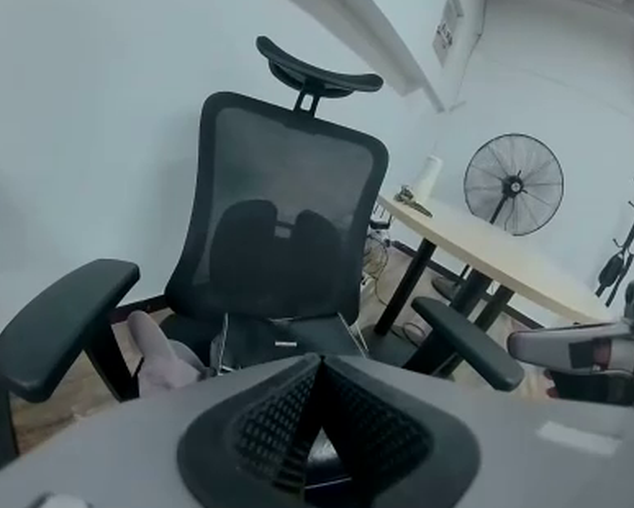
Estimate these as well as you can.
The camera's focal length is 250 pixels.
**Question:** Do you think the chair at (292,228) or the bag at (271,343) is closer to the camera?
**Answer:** the bag

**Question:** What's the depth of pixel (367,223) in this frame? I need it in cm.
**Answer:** 63.7 cm

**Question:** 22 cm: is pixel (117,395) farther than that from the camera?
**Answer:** yes

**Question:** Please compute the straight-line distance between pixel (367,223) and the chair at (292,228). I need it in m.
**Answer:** 0.202 m

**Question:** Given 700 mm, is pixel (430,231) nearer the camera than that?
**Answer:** yes

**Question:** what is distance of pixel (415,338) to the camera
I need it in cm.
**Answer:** 130.2 cm

